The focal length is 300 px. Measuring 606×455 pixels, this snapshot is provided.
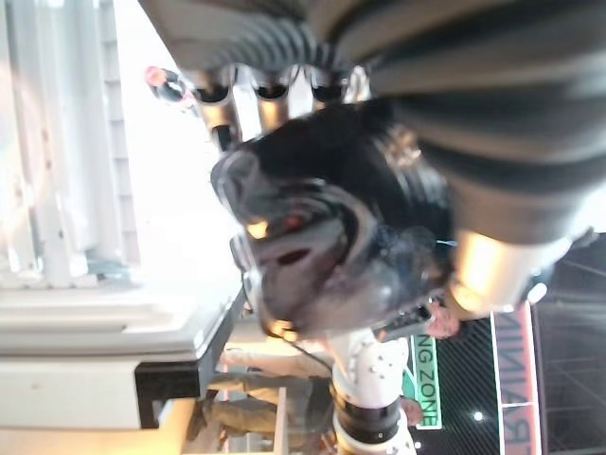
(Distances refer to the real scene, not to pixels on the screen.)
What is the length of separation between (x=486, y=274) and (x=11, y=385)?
26.9cm

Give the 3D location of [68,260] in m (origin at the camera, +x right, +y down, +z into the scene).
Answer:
(-0.199, 0.014, 0.243)

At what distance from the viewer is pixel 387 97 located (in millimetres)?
66

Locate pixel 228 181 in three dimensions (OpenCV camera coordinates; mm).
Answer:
(-28, -21, 102)

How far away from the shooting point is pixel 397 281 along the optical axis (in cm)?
10.2

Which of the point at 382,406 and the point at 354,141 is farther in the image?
the point at 382,406

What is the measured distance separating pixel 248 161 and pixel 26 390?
0.698ft

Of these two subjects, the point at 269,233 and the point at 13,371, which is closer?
the point at 269,233

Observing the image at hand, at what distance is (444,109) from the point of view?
5.7 centimetres

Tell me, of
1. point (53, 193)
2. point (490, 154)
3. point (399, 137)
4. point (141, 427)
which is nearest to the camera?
point (490, 154)

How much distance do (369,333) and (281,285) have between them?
0.173m

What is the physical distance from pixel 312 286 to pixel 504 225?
59mm

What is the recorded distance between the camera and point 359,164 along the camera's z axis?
0.297ft

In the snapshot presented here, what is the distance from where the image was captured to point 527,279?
0.263 ft

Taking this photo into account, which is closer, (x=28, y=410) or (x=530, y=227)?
(x=530, y=227)

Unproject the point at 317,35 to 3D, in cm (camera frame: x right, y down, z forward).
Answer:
(0.2, -4.8, 6.9)

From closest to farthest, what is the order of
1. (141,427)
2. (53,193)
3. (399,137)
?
1. (399,137)
2. (141,427)
3. (53,193)

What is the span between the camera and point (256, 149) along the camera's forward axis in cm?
10.2

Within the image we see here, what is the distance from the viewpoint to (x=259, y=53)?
83mm

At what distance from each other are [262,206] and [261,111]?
0.062m

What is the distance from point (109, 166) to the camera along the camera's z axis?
23.6cm

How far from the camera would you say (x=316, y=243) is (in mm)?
97

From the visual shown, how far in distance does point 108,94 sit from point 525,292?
295mm
